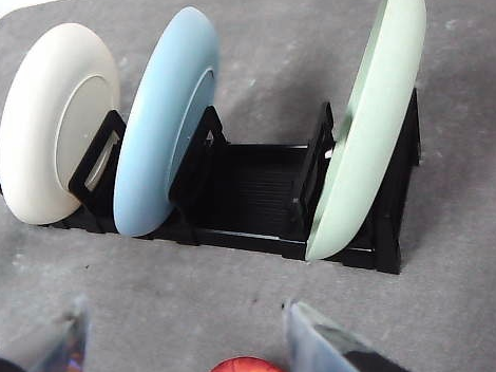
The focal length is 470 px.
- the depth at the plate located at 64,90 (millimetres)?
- 415 millimeters
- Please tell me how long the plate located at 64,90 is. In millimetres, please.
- 187 millimeters
